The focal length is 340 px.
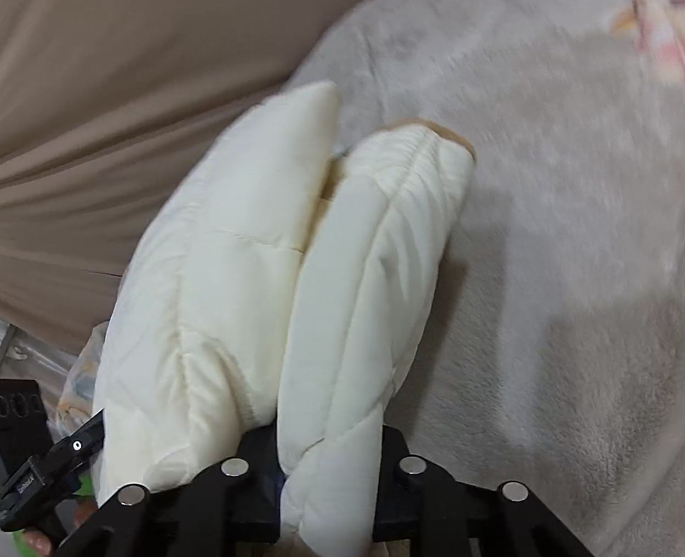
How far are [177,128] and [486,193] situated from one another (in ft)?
1.746

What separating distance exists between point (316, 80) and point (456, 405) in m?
0.432

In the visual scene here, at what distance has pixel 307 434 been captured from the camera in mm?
74

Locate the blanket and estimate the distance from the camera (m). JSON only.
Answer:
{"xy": [591, 279], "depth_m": 0.111}

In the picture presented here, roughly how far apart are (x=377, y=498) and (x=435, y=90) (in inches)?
10.89

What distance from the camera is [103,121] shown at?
1.401 ft

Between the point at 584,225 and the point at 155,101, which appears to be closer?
the point at 584,225

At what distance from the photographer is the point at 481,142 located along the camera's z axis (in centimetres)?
18.8

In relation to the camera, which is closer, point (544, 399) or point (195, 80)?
point (544, 399)

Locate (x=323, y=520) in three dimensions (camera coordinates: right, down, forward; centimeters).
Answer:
(-0.3, 5.2, 6.0)

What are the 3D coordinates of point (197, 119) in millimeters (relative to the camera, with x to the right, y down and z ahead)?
(-241, -280, 502)

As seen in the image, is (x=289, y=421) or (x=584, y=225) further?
(x=584, y=225)

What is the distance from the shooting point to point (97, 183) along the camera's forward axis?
1.702 feet

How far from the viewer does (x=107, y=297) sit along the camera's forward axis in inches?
31.82

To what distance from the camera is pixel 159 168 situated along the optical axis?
55.0 centimetres

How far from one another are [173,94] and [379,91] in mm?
361

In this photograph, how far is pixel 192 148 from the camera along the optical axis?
54.6 cm

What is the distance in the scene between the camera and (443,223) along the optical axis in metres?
0.103

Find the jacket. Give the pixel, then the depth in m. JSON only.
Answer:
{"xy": [262, 279], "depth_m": 0.095}
